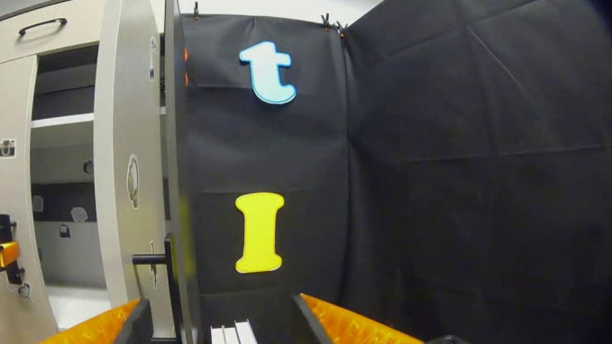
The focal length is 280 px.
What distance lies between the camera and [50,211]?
42.8cm

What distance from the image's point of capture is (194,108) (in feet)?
2.311

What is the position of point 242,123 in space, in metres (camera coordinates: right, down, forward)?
(-0.177, -0.157, 0.755)

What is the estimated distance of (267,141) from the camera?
0.782 metres

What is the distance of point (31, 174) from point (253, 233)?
0.650 m

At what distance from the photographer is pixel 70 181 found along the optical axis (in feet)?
1.497

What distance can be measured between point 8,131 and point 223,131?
1.853 ft

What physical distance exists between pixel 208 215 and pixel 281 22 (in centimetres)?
77.7

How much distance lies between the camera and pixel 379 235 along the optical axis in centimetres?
81.5

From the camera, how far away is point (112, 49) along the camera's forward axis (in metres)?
0.139

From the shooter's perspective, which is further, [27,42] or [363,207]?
[363,207]

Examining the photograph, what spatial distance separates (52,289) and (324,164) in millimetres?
881

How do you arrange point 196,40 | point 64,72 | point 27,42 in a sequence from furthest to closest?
point 196,40, point 64,72, point 27,42

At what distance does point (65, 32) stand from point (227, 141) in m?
0.545

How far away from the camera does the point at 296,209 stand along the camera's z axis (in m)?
0.813

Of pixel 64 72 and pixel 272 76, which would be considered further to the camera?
pixel 272 76

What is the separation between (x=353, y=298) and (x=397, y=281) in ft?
0.621

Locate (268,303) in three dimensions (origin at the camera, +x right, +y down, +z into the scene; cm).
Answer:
(-9.2, 47.5, 78.0)

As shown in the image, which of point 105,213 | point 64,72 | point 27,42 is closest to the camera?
point 105,213

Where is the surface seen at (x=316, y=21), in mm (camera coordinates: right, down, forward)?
(101, -638, 874)

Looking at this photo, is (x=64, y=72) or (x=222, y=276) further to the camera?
(x=222, y=276)

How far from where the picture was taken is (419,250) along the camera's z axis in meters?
0.689

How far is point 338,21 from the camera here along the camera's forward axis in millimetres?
907
